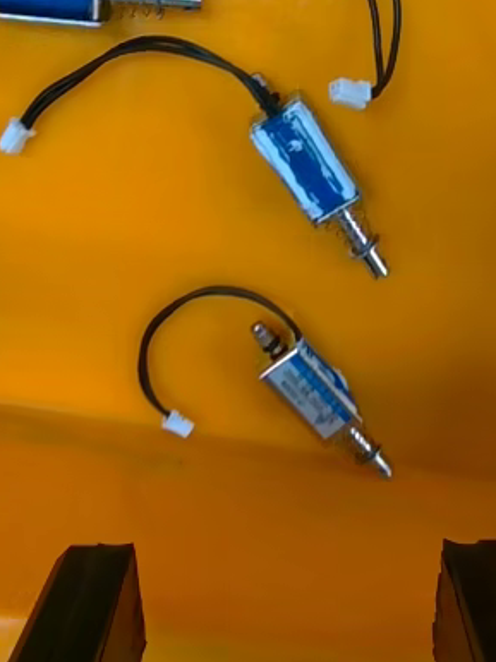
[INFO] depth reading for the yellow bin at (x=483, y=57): 156 mm.
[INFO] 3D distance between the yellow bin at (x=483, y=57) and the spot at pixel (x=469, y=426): 108 mm.
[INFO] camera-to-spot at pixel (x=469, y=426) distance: 204 mm.
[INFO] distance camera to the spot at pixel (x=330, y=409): 185 mm.
